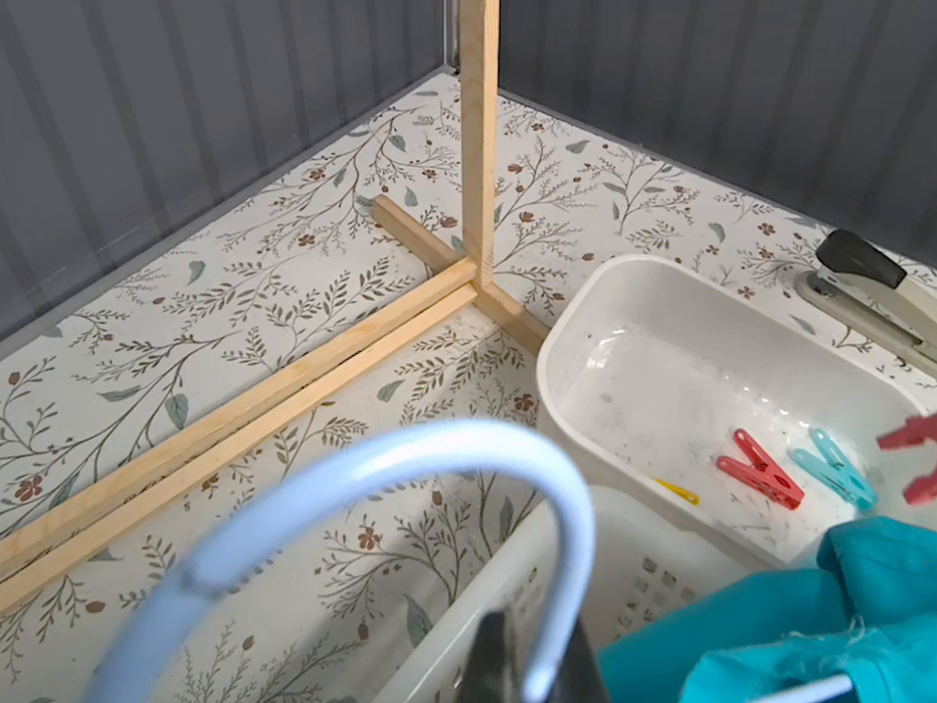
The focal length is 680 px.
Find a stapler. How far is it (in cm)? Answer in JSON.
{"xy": [858, 285], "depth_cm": 55.5}
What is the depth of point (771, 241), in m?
0.649
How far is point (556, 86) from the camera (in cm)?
86.1
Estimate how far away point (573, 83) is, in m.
0.844
